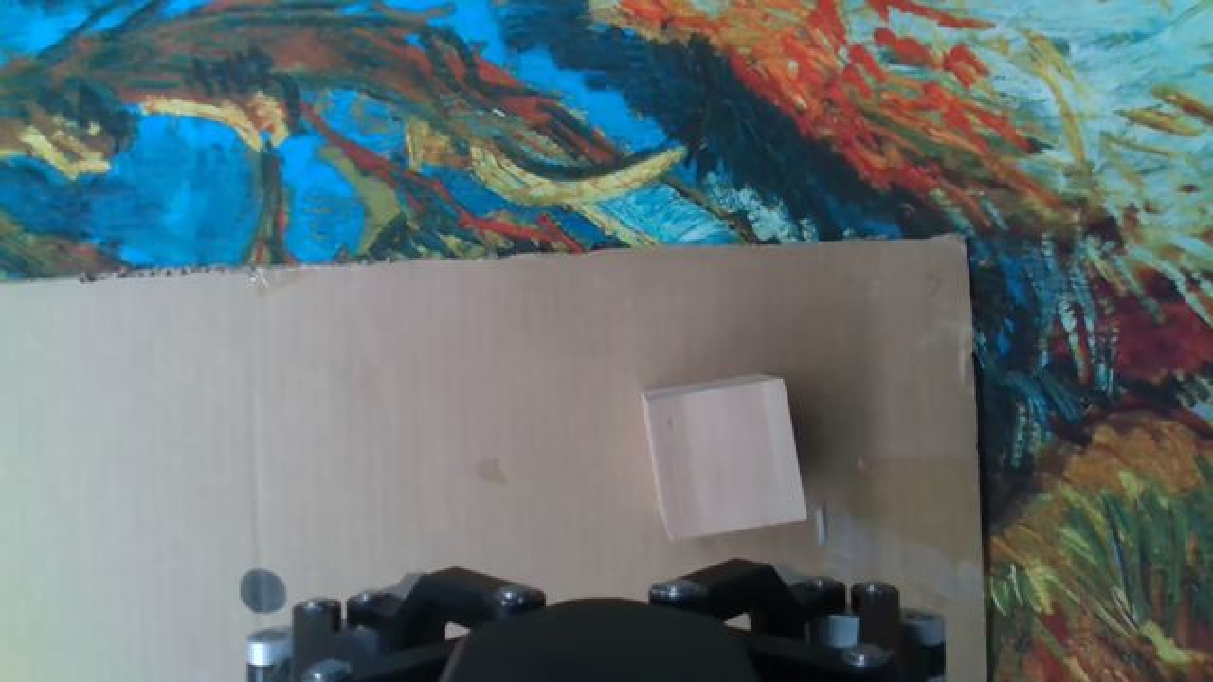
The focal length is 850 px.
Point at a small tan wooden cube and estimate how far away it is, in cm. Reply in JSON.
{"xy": [723, 444], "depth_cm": 36.0}
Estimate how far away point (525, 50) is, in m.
0.422
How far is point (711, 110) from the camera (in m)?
0.424
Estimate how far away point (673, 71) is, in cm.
42.3
